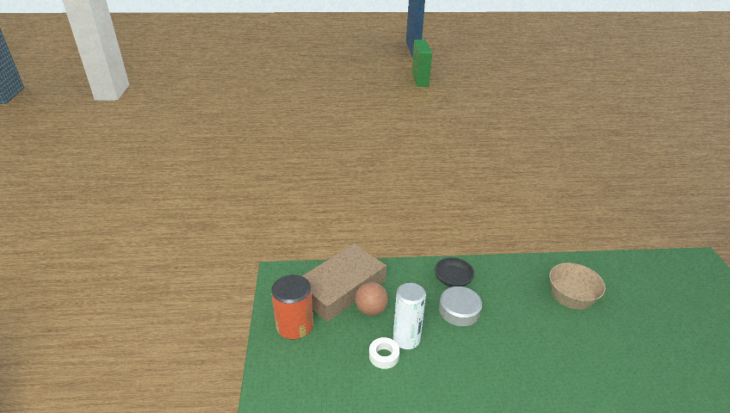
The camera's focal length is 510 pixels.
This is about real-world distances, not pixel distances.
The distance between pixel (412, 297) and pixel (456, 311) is 151 mm.
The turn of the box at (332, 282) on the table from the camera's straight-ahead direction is 45°.
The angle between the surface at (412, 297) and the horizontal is 3°.
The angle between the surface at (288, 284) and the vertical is 90°.
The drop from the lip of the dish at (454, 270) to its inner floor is 15 mm.
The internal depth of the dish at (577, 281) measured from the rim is 34 mm.
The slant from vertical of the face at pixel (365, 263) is 90°.
